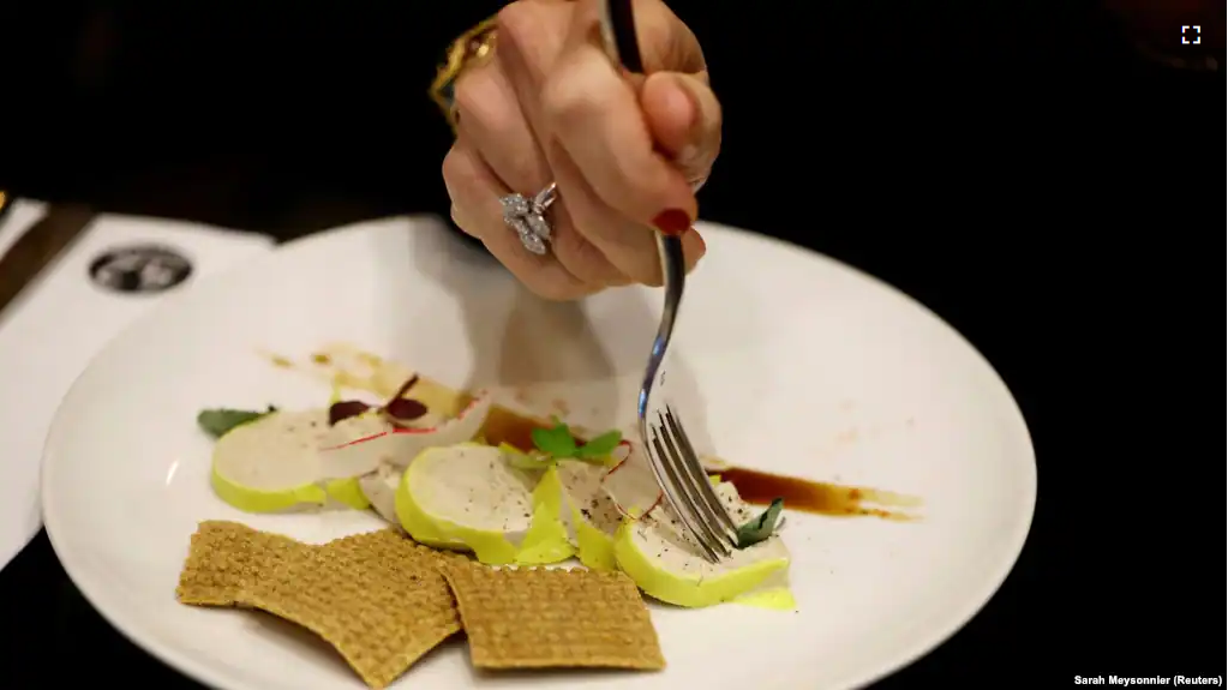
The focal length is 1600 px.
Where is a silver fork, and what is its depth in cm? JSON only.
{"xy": [671, 432], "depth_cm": 49.0}
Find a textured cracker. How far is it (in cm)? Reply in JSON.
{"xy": [329, 591], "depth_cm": 46.8}
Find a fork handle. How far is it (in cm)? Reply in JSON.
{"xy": [671, 282], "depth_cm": 45.1}
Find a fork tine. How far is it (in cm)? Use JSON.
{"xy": [690, 490], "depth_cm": 49.2}
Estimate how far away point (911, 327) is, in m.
0.593
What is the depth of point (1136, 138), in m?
0.666
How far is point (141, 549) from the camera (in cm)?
48.3
